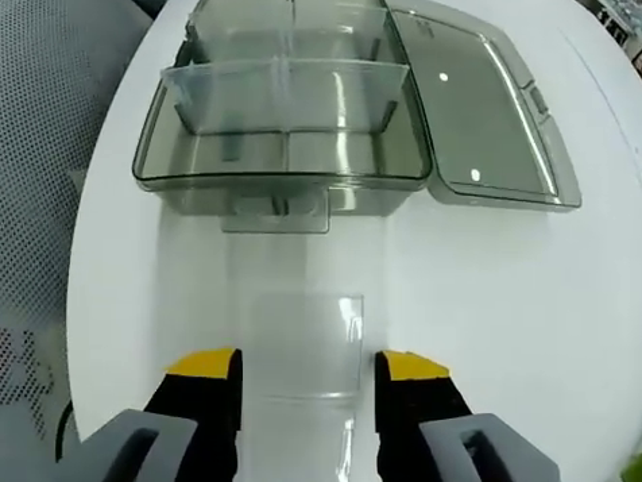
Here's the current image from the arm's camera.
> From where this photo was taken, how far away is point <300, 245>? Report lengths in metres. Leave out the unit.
0.135
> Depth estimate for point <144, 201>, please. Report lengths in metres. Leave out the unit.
0.135
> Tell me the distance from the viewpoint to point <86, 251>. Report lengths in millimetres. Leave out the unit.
126
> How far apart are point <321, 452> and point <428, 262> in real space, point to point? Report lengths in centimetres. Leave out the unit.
10.8
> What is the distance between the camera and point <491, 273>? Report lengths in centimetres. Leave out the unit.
13.6
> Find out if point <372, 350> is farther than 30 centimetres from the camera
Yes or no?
No
